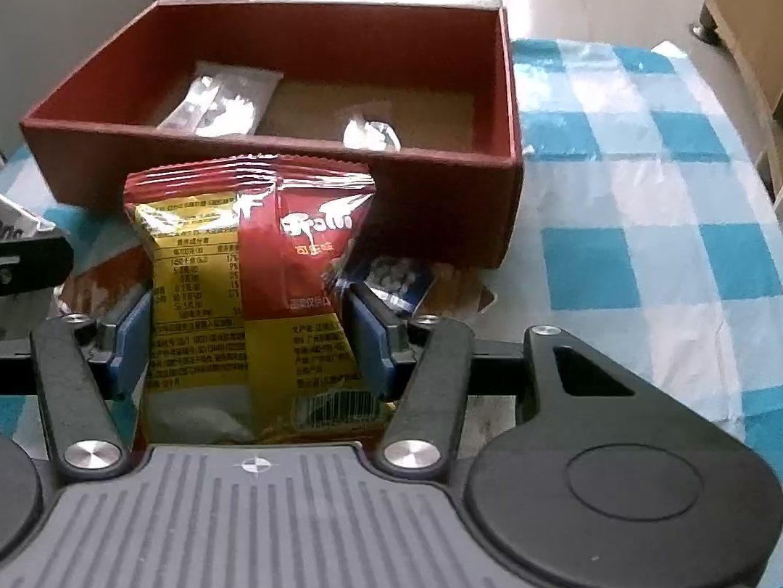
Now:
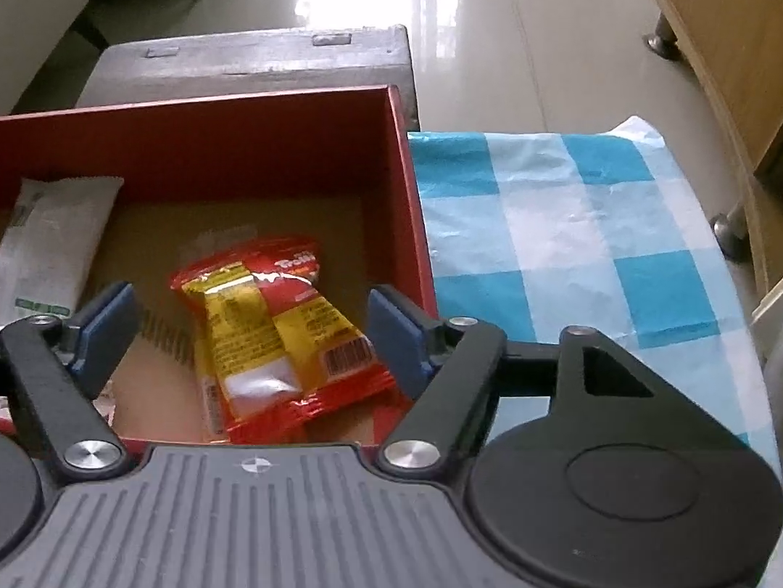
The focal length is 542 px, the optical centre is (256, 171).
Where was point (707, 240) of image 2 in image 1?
[718, 111]
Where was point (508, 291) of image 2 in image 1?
[577, 122]
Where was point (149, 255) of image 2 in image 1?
[323, 95]
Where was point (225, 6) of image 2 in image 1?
out of view
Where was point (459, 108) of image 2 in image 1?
hidden
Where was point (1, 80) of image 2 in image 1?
hidden
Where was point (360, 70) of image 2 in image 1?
[463, 2]
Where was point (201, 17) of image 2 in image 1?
out of view
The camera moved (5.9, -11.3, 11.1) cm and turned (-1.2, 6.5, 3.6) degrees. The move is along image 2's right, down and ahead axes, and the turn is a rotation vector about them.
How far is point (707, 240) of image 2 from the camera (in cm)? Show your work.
Match in image 1: (718, 111)
Lens distortion: too large to triangulate
Estimated depth ≈ 22.5 cm
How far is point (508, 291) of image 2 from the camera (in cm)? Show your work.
Match in image 1: (577, 122)
Lens distortion: too large to triangulate
Estimated depth ≈ 23.9 cm
